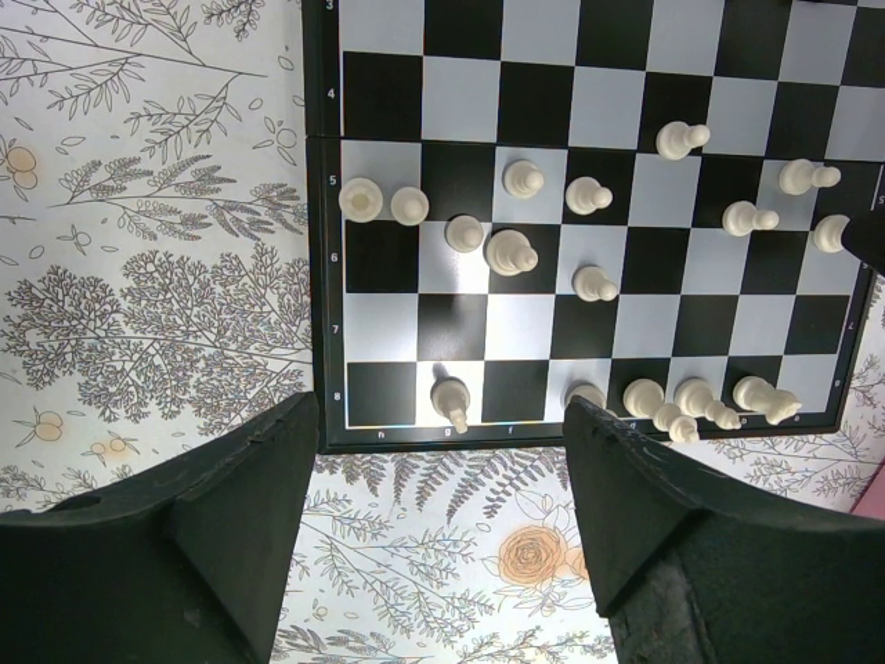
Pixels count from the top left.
In a top-to-bottom list of what's in the photo, would the cream-white rook at pixel column 512, row 256 be placed ahead of the white pawn at pixel column 678, row 139?
no
If your eyes travel up the frame, which of the white pawn at pixel column 678, row 139 or the cream-white rook at pixel column 512, row 256 is the final one they meet?
the white pawn
If the white pawn at pixel column 678, row 139 is going to bump into the cream-white rook at pixel column 512, row 256 by moving sideways, it has to move which way in the picture, right or left?
left
Which way does the cream-white rook at pixel column 512, row 256 slide in the picture if it's pulled toward the white pawn at pixel column 678, row 139, right or left?
right
